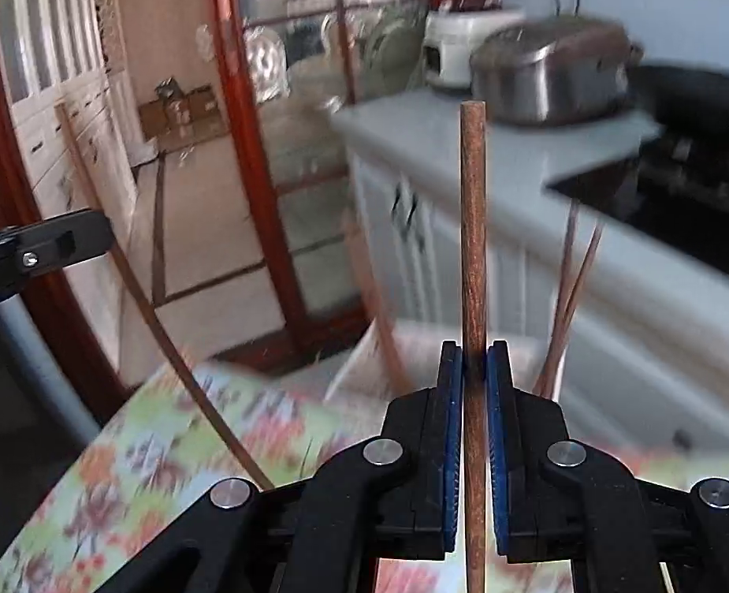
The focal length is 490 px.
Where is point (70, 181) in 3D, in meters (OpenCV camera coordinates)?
(-1.277, -0.424, 1.748)

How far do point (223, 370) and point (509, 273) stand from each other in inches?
17.51

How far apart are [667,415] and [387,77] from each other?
1.286m

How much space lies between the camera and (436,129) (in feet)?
3.145

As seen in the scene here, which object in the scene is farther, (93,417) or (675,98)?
(93,417)

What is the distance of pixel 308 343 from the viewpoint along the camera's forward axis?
1.716 m

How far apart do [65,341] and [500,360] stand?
1521 millimetres

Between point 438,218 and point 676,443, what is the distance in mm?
578

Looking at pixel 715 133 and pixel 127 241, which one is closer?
pixel 715 133

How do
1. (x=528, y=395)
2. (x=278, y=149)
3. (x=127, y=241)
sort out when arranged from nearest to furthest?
(x=528, y=395), (x=278, y=149), (x=127, y=241)

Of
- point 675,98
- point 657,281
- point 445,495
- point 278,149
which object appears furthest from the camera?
point 278,149

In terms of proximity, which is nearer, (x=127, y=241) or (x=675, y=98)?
(x=675, y=98)

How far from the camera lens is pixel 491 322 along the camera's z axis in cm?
86.1

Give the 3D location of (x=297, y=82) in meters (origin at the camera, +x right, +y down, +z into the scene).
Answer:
(-0.217, -0.608, 1.309)

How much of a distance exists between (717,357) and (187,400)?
581 mm

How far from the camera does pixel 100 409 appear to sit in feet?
4.638

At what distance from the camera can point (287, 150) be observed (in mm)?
1398

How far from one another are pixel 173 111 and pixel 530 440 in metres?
5.910

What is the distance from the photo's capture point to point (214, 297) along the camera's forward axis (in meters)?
2.144

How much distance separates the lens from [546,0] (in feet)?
3.514

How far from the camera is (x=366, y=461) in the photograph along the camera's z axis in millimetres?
80

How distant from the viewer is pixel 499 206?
634 mm

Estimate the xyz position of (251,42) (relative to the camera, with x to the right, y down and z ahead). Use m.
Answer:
(-0.347, -0.680, 1.195)
